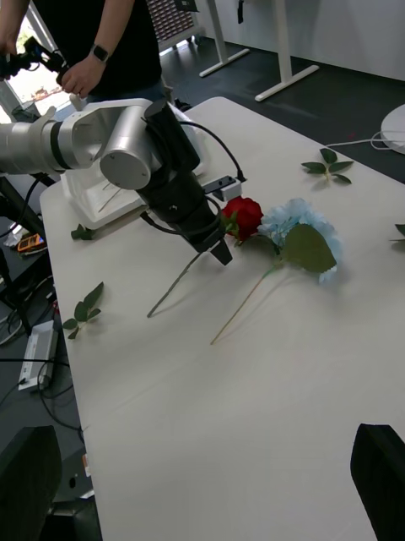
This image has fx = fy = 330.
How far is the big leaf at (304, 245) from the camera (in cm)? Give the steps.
Real size ~ 8.8 cm
Opposite edges: (286, 236), (335, 261)
Apparent size = sqrt((335 - 286)**2 + (261 - 236)**2) = 55 px
Distance = focal length * real size / apparent size = 330 * 8.8 / 55 = 52.8 cm
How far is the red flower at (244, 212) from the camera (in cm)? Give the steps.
Real size ~ 7.9 cm
Opposite edges: (230, 234), (252, 200)
Apparent size = sqrt((252 - 230)**2 + (234 - 200)**2) = 40 px
Distance = focal length * real size / apparent size = 330 * 7.9 / 40 = 65.2 cm
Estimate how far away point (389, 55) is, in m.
2.146
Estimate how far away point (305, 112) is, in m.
2.358
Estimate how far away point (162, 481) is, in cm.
44.0
